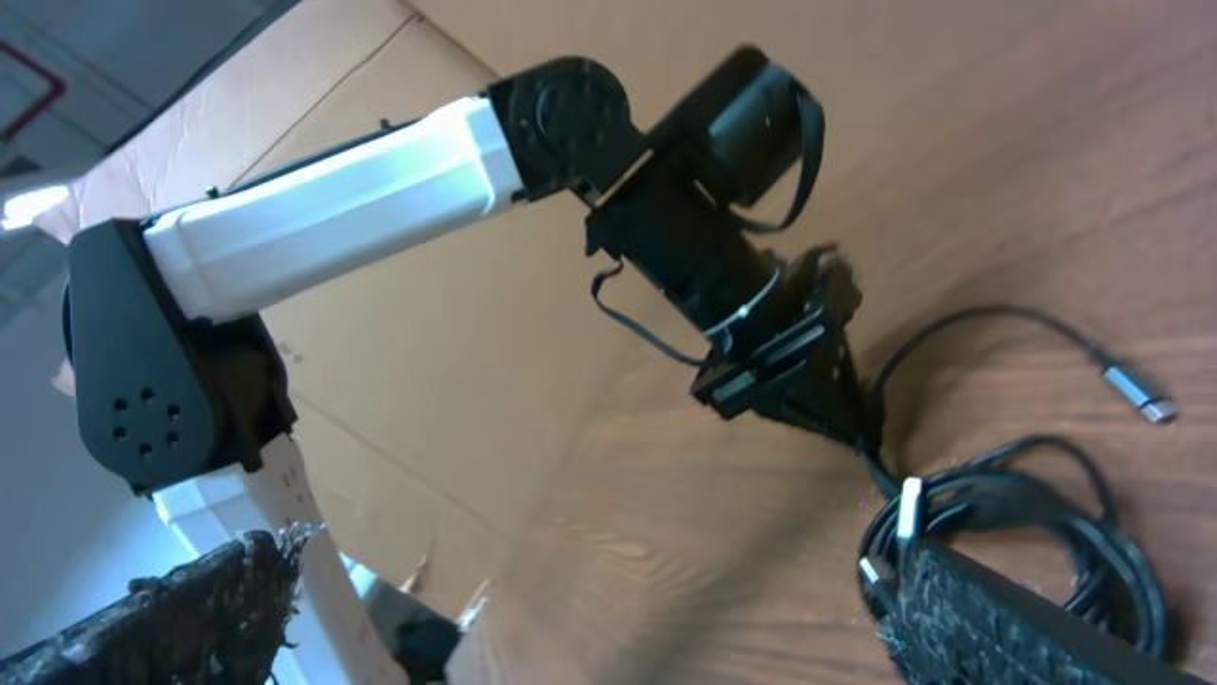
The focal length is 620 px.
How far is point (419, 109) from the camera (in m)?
0.984
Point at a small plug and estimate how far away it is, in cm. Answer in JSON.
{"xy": [1134, 387], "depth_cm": 26.3}
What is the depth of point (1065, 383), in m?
0.294
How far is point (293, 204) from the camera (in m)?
0.294
